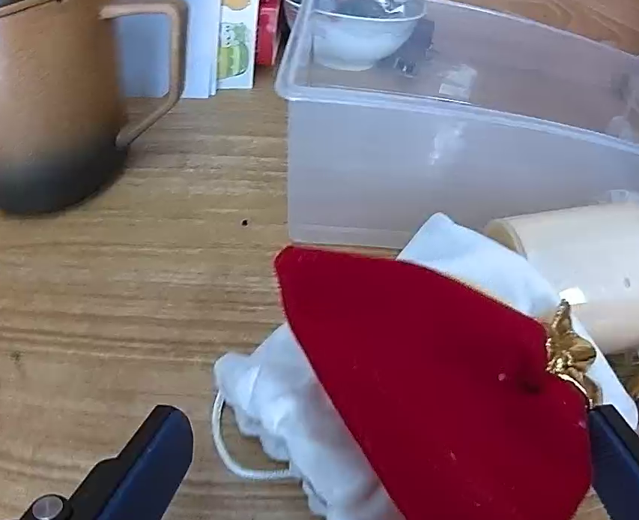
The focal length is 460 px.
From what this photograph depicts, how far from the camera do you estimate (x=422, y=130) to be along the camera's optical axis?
15.2 cm

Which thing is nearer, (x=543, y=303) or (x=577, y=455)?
(x=577, y=455)

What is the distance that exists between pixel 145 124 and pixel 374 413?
0.550 ft

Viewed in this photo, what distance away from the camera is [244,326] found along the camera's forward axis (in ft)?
0.55

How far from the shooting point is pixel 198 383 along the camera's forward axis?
0.15 meters

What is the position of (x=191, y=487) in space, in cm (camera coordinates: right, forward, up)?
(-4.1, 12.5, -6.8)

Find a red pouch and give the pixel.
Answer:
[430, 431]

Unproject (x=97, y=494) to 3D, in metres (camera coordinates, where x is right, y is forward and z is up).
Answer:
(-0.042, 0.069, -0.041)

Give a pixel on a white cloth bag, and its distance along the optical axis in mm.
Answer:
[303,416], 114 mm

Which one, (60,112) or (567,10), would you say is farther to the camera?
(567,10)

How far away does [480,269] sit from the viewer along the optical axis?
0.415ft

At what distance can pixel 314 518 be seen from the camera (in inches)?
4.81

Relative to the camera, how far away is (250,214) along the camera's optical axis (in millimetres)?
208

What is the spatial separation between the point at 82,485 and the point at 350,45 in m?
0.28

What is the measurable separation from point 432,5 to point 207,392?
0.25 m

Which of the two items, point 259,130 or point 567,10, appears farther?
point 567,10

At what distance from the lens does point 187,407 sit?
0.470 ft

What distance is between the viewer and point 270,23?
10.54 inches

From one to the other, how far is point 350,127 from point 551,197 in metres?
0.09
